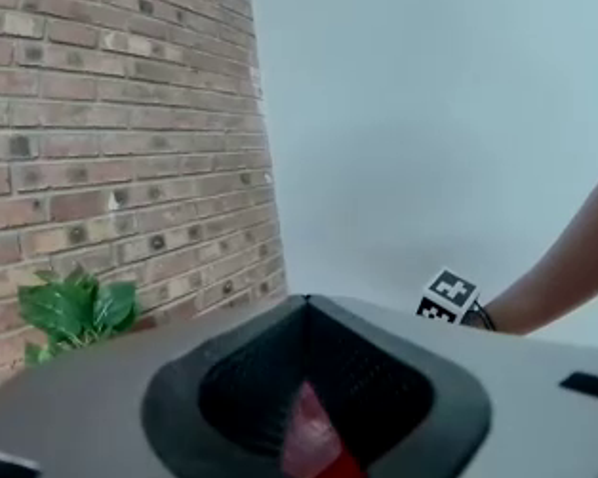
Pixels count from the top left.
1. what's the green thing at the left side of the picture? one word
plant
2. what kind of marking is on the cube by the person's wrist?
black and white square markers
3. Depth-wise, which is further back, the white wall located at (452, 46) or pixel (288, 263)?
pixel (288, 263)
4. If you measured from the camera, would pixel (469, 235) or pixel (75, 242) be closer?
pixel (75, 242)
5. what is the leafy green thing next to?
the brick wall
